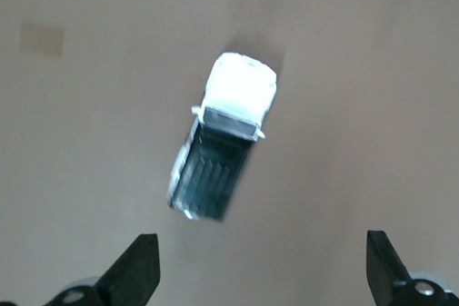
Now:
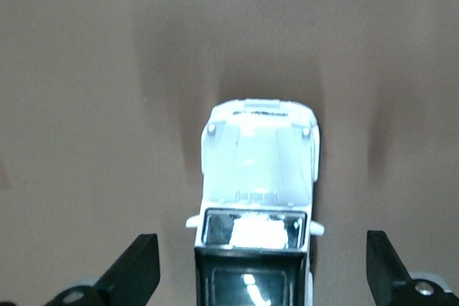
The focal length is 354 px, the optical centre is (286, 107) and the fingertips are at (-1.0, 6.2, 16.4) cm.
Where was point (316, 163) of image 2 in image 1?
[270, 103]
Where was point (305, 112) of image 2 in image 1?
[273, 74]
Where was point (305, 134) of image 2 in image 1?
[271, 84]
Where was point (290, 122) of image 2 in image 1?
[265, 75]
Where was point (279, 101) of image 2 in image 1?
[260, 62]
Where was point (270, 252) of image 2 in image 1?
[236, 135]
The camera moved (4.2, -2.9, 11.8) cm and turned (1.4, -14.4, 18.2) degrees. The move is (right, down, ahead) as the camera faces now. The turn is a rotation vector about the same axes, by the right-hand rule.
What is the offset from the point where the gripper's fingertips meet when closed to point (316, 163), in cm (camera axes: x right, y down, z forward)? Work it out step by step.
Same point in image 1: (270, 103)
Lens distortion: small
With the camera's turn undone = (270, 103) rotated by (-1.4, 14.4, -18.2) degrees = (359, 103)
Shift in y = 103 - 163 = -60 px
Pixels from centre = 103 - 107 = -4 px
Depth = (focal length × move down - pixels from centre × move ahead) / shift = (354 × (-2.9) - (-4) × 11.8) / (-60) = (-1026.6 - (-47.2)) / (-60) = -979.4 / (-60) = 16.3 cm
Right of the camera = (x - centre x) × depth / focal length = (316 - 286) × 16.3 / 354 = 1.4 cm
Down from the camera = (y - centre y) × depth / focal length = (163 - 107) × 16.3 / 354 = 2.6 cm
Offset = (right, down, depth) - fingertips = (1.4, 2.6, 16.3) - (-1.0, 6.2, 16.4) = (2.4, -3.6, -0.1) cm
Between the fingers? no
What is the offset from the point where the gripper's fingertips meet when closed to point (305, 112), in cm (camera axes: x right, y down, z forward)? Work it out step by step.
Same point in image 1: (273, 74)
Lens distortion: small
With the camera's turn undone = (273, 74) rotated by (-1.4, 14.4, -18.2) degrees = (353, 74)
Shift in x = 353 - 305 = 48 px
Pixels from centre = 353 - 286 = 67 px
Depth = (focal length × move right - pixels from centre × move ahead) / shift = (354 × 4.2 - 67 × 11.8) / 48 = (1486.8 - 790.6) / 48 = 696.2 / 48 = 14.5 cm
Right of the camera = (x - centre x) × depth / focal length = (305 - 286) × 14.5 / 354 = 0.8 cm
Down from the camera = (y - centre y) × depth / focal length = (112 - 107) × 14.5 / 354 = 0.2 cm
Offset = (right, down, depth) - fingertips = (0.8, 0.2, 14.5) - (-1.0, 6.2, 16.4) = (1.8, -6.0, -1.9) cm
Between the fingers? no
